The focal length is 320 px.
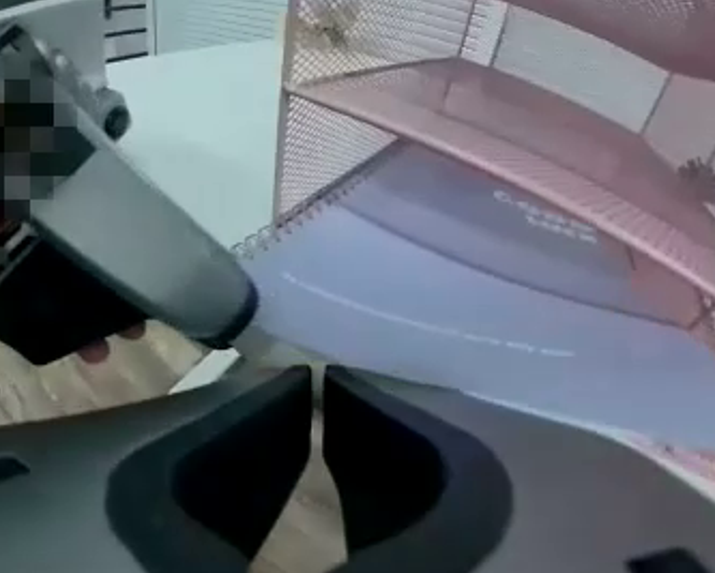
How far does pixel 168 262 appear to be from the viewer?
8.3cm

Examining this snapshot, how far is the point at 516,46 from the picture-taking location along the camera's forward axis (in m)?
0.472

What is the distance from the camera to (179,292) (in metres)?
0.089

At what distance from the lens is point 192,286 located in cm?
9.0

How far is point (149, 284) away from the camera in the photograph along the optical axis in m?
0.081

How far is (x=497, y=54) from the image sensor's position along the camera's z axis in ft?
1.626
